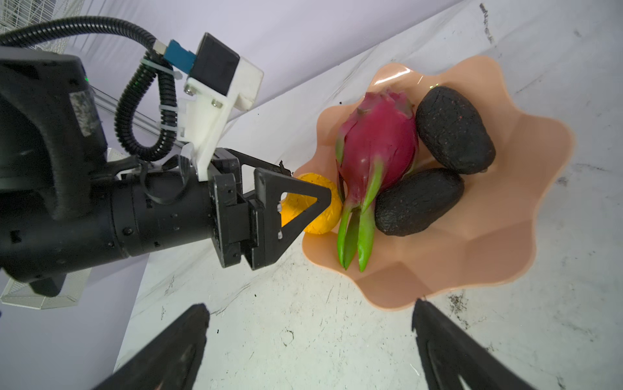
Query: How far off is the spot at 392,238 from whoever took this picture?
[A] 0.137 m
[B] 0.250 m
Result: [B]
Query: Is it the case that the spot at 438,65 is closer to the camera than the spot at 442,118?
[A] No
[B] Yes
Result: [A]
Query: How far is the spot at 254,245 from where the picture was taken?
[A] 0.166 m
[B] 0.118 m
Result: [A]
Query: What depth does the camera see the spot at 551,121 at?
[A] 0.166 m
[B] 0.253 m
[C] 0.586 m
[D] 0.385 m
Result: [A]
